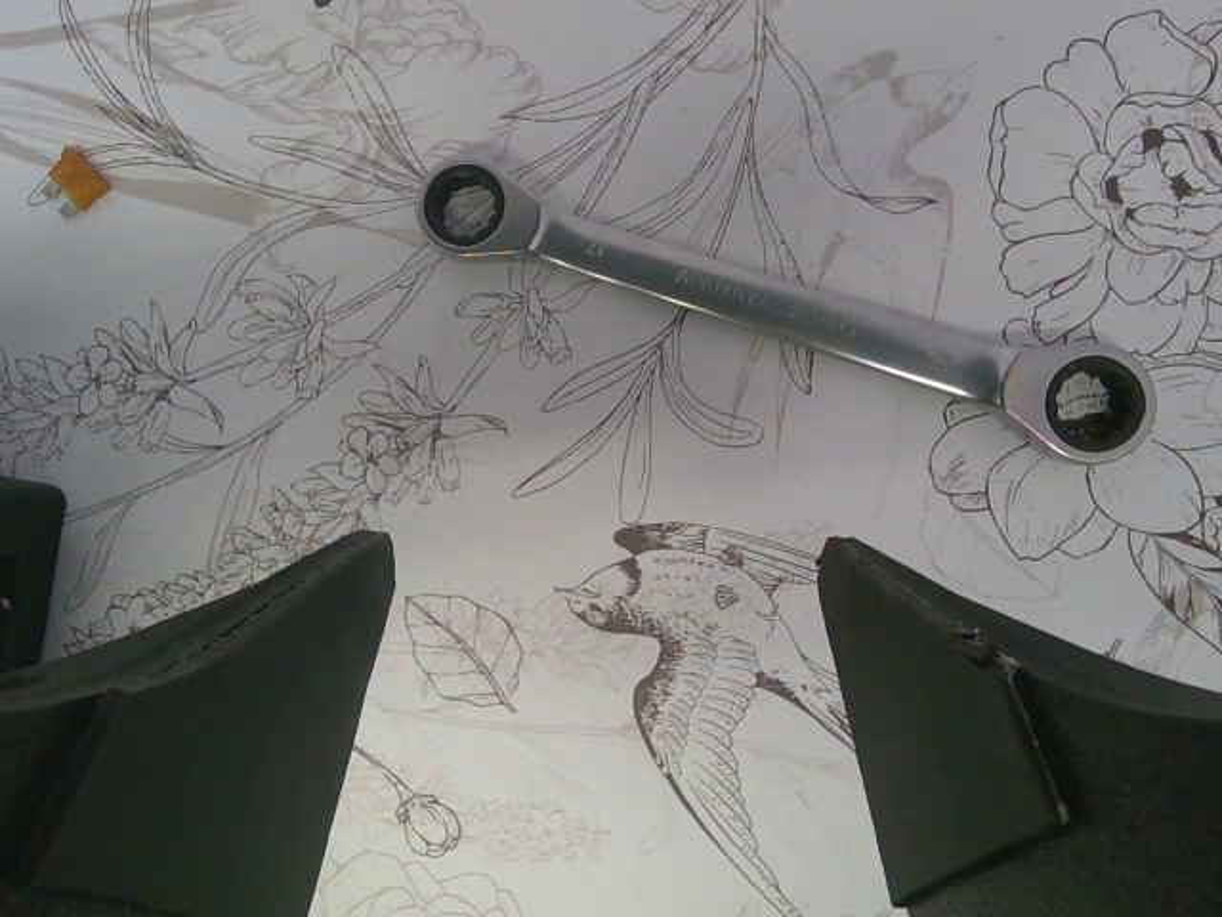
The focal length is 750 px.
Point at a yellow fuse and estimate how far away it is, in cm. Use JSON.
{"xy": [73, 180], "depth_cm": 25.4}
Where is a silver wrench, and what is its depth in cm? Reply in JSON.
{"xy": [1079, 396], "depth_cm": 22.9}
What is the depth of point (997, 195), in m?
0.23
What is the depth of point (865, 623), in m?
0.12
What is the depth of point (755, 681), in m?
0.24
